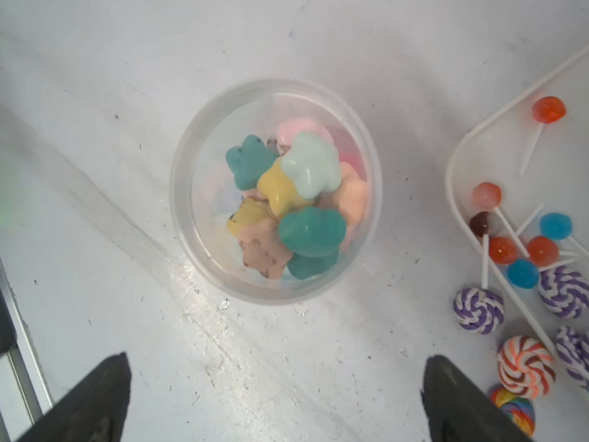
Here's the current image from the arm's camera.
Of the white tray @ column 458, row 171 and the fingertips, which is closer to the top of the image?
The white tray @ column 458, row 171 is nearer the top of the image than the fingertips.
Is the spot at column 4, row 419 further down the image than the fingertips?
Yes.
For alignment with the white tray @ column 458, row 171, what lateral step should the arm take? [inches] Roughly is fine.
Estimate: 4 inches to the right.
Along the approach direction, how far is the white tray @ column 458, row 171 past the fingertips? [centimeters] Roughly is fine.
Looks like 12 centimeters.
